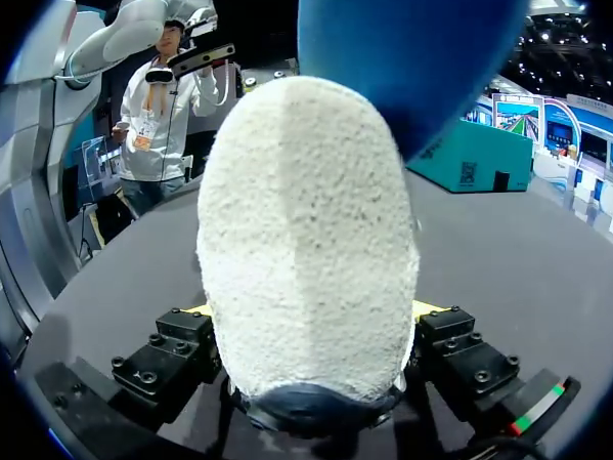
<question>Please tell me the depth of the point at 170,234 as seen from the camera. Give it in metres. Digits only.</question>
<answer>0.272</answer>
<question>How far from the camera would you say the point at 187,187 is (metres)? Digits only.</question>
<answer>0.511</answer>
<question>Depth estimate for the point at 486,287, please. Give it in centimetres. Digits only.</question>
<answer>13.4</answer>
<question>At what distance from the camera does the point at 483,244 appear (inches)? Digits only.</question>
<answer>7.4</answer>
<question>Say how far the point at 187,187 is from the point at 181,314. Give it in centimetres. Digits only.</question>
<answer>52.8</answer>
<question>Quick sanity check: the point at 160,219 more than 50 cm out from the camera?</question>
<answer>No</answer>
